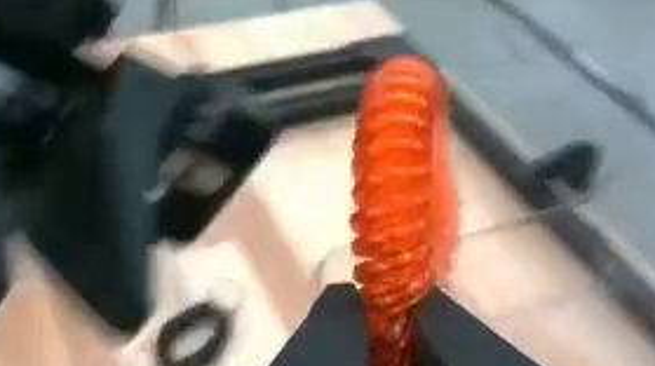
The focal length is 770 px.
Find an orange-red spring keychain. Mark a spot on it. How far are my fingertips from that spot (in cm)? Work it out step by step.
Where the fingertips would meet: at (385, 310), depth ≈ 10.9 cm
Orange-red spring keychain: at (404, 221), depth ≈ 9.9 cm
Forward = object depth - fingertip depth = 9.9 - 10.9 = -1.0 cm
Right of the fingertips ≈ 0.2 cm
Down from the fingertips ≈ -1.3 cm
Straight-line distance = sqrt(forward^2 + right^2 + down^2) = sqrt((-1.0)^2 + 0.2^2 + (-1.3)^2) = 1.7 cm
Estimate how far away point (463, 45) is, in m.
2.472
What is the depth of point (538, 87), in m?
2.332
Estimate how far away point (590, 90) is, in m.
2.346
